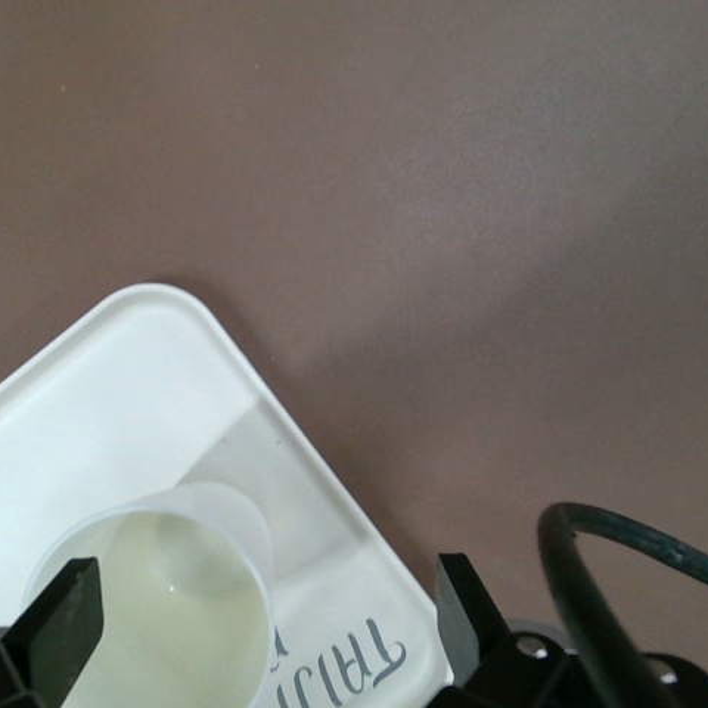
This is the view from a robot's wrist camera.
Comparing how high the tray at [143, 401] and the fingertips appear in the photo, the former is higher.
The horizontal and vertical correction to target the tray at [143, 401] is 0.060 meters left and 0.029 meters up.
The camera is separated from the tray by 0.251 meters.
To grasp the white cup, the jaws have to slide left.
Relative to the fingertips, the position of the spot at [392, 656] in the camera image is lower.
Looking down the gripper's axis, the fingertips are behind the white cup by 0.079 meters.
